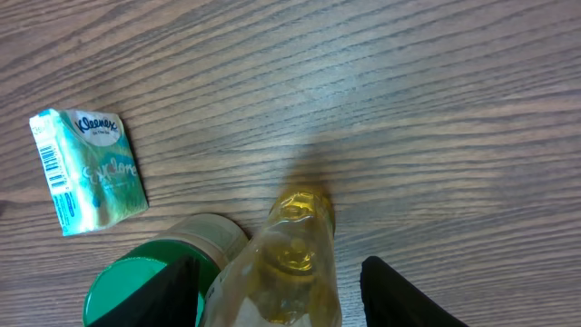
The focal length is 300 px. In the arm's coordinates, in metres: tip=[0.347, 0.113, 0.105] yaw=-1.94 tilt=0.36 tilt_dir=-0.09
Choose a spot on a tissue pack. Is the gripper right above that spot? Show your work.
Tissue pack: pixel (89, 168)
Going straight down, the gripper lands at: (305, 198)
Offset right in the image ≈ -0.130 m
Offset up in the image ≈ 0.024 m
Image right, in the arm's axes = (cos(yaw), sin(yaw)) = (cos(-1.94), sin(-1.94)) = (-0.361, -0.933)
Image up, in the arm's axes = (-sin(yaw), cos(yaw)) = (0.933, -0.361)
Move = offset right · image right + offset up · image up = -0.130 · (-0.361, -0.933) + 0.024 · (0.933, -0.361) = (0.069, 0.113) m
New position = tip + move = (0.347, 0.113) + (0.069, 0.113) = (0.416, 0.226) m
Distance to move = √(0.069² + 0.113²) = 0.132 m
Lined up (within 0.02 m)? 0.132 ≥ 0.02, so no
